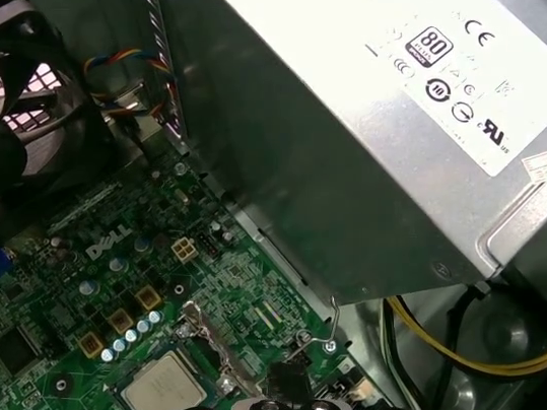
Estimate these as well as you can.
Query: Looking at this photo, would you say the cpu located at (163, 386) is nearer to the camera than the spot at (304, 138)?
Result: nope
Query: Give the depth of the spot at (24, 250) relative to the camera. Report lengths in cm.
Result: 21.5
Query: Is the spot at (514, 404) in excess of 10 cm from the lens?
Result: yep
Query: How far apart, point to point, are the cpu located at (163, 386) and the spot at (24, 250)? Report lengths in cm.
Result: 10.7
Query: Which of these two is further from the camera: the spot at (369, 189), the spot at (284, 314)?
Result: spot at (284, 314)
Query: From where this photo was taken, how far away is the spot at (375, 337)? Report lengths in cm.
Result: 23.1
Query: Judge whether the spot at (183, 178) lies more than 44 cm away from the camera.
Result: nope
